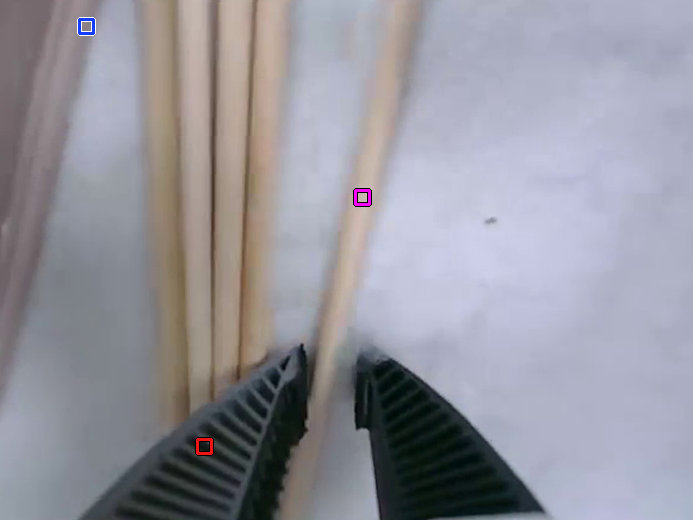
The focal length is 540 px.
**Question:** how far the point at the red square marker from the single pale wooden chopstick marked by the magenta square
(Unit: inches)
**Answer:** 2.3 inches

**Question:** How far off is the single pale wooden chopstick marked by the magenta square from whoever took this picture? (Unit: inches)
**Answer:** 4.5 inches

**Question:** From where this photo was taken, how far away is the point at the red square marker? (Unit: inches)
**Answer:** 3.8 inches

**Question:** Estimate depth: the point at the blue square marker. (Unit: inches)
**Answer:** 4.1 inches

